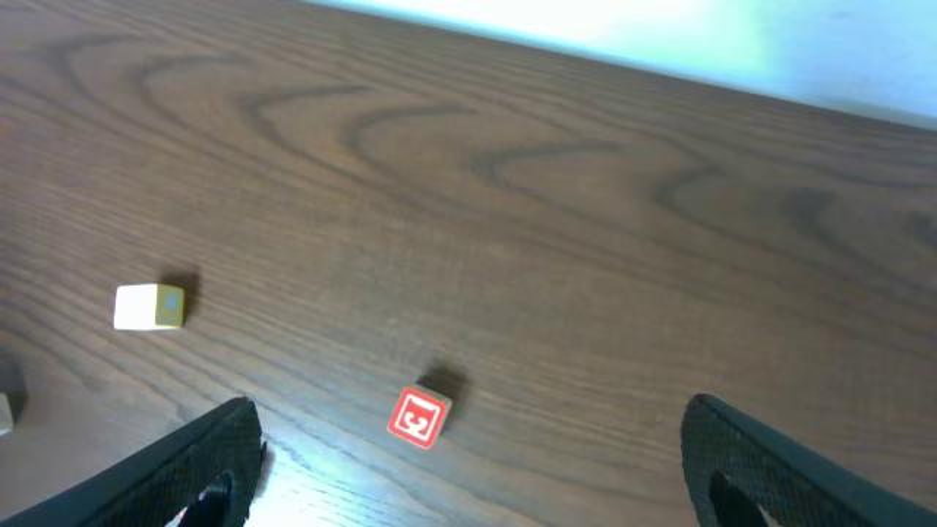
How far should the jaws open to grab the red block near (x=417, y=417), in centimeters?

3.1

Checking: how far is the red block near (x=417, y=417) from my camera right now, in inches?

11.7

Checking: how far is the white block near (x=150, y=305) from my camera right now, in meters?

0.330

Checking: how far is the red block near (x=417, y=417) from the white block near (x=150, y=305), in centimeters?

20.5

